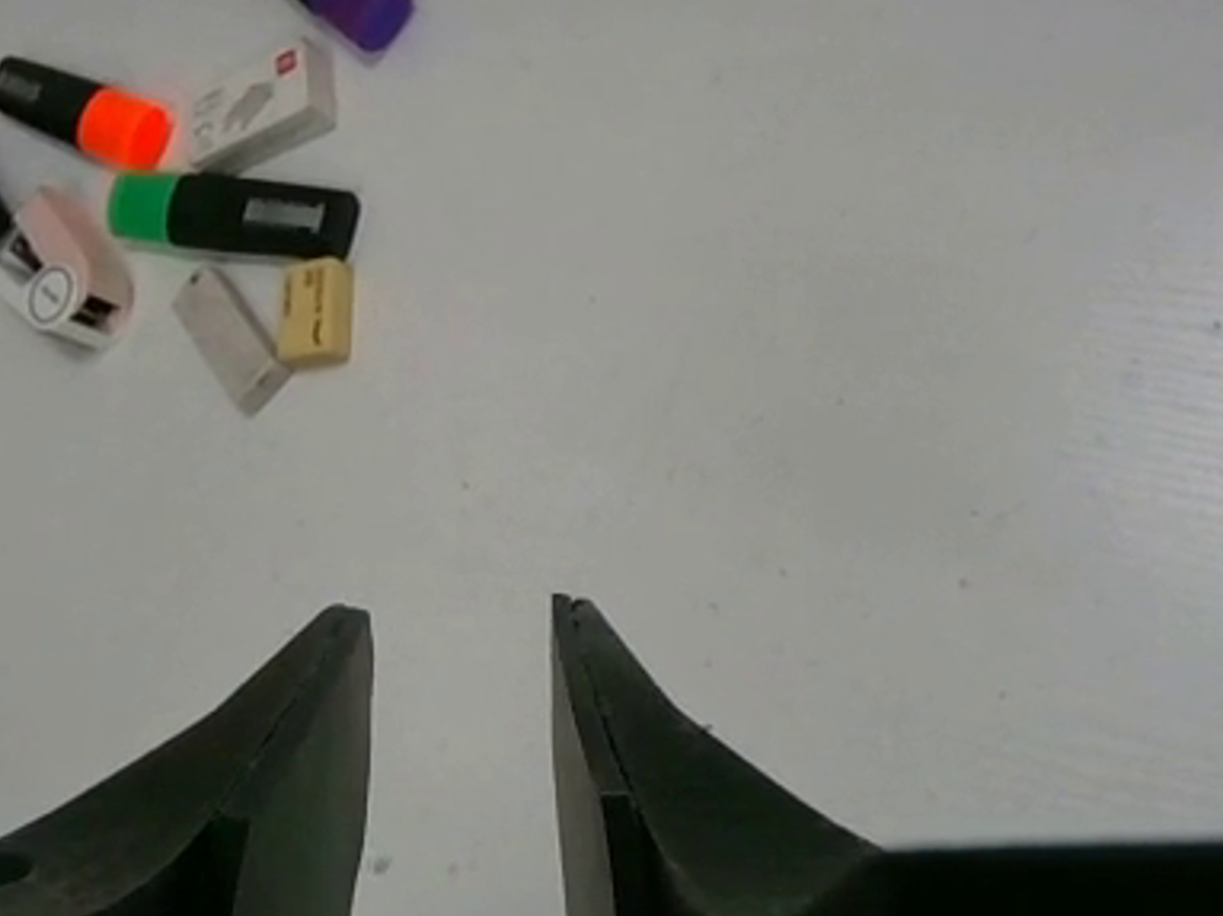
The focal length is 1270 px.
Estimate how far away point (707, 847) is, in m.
0.077
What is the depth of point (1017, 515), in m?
0.305
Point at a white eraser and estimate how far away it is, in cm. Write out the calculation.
Location: (276, 103)
Opposite edges: (189, 146), (329, 76)
Span in pixels = sqrt((329 - 189)^2 + (146 - 76)^2) = 157 px
Physical span ≈ 5.7 cm
Distance = focal length * physical span / span in pixels = 1270 * 5.7 / 157 = 46.1 cm
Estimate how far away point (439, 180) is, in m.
0.410
